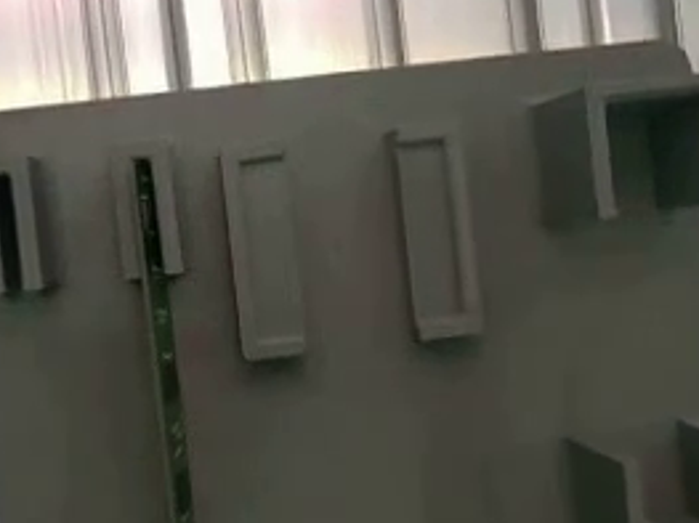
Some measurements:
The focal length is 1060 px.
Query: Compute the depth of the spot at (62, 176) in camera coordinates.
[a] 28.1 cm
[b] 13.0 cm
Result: [a] 28.1 cm
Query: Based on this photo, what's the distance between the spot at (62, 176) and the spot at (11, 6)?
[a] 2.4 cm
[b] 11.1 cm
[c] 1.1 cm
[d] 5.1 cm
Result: [d] 5.1 cm
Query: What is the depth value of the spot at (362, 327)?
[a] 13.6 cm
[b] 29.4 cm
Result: [b] 29.4 cm
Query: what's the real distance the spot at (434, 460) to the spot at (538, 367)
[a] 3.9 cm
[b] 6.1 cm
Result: [a] 3.9 cm
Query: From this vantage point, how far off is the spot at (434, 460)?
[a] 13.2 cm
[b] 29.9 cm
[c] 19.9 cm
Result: [b] 29.9 cm
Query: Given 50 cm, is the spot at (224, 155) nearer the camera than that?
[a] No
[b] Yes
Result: [b] Yes
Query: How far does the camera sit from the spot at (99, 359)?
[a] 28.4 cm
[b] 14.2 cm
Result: [a] 28.4 cm
